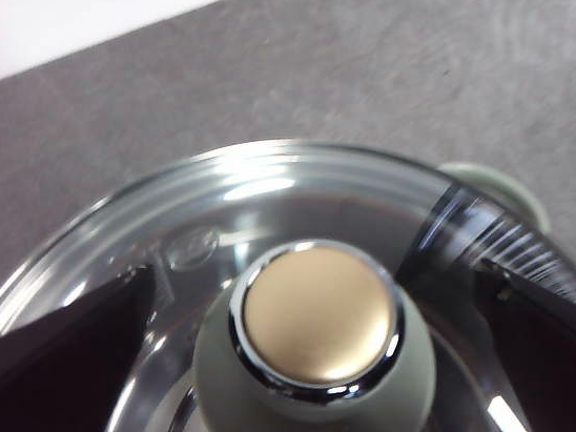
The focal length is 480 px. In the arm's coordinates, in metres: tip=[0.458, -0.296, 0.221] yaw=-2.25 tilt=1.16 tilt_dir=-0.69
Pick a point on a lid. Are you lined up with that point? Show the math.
Lid: pixel (200, 219)
Where the gripper would land, going straight down: (320, 309)
Error right in the picture ≈ -0.052 m
Error up in the picture ≈ 0.075 m
Picture right, in the arm's axes = (cos(yaw), sin(yaw)) = (cos(-2.25), sin(-2.25)) = (-0.628, -0.778)
Picture up, in the arm's axes = (-sin(yaw), cos(yaw)) = (0.778, -0.628)
Move = error right × picture right + error up × picture up = -0.052 × (-0.628, -0.778) + 0.075 × (0.778, -0.628) = (0.091, -0.007) m
Target = tip + move = (0.458, -0.296) + (0.091, -0.007) = (0.549, -0.303) m
Distance to move = √(0.091² + (-0.007)²) = 0.091 m
Lined up (within 0.02 m)? 0.091 ≥ 0.02, so no
